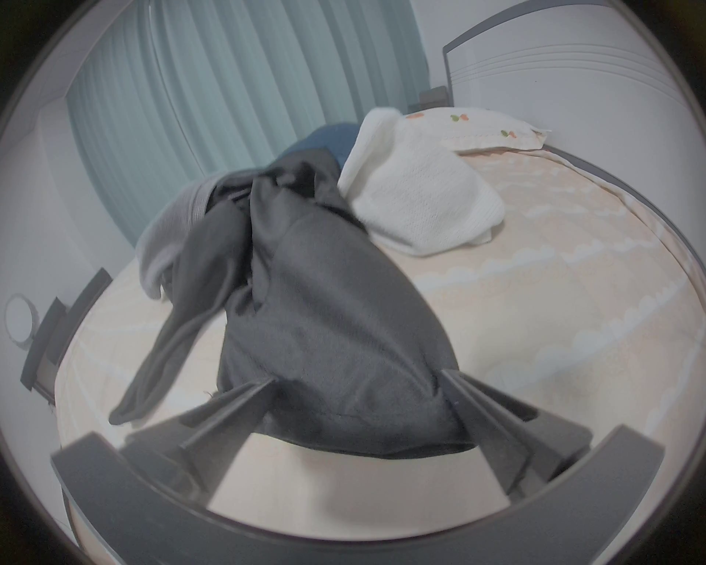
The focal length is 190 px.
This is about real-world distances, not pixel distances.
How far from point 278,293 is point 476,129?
52.5cm

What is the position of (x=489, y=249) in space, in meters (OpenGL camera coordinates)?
(0.112, 0.027, -0.134)

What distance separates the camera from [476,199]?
0.127m

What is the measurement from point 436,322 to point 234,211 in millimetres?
200

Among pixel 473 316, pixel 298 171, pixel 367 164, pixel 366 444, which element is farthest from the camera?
pixel 298 171

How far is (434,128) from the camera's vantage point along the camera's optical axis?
13.22 inches

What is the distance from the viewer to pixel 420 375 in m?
0.081

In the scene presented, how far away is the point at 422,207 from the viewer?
129 millimetres

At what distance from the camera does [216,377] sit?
11.4 centimetres

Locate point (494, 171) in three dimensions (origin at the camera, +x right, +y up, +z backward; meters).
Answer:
(0.243, 0.190, -0.249)

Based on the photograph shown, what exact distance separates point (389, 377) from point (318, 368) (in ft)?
0.120

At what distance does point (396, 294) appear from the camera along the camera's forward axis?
10.5 centimetres

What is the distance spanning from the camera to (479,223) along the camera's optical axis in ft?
0.425

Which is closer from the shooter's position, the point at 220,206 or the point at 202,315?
the point at 202,315

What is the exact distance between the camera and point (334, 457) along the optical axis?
6.9cm

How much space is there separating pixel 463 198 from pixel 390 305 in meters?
0.103

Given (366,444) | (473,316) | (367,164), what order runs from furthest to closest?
(367,164) > (473,316) > (366,444)

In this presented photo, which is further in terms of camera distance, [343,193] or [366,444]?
[343,193]

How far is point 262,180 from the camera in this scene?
0.176m

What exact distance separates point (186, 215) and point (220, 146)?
4.589 ft

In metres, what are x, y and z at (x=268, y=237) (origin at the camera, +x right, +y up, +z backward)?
(-0.064, 0.035, -0.138)

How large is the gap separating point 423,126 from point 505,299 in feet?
1.467

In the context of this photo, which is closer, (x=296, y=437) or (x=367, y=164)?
(x=296, y=437)
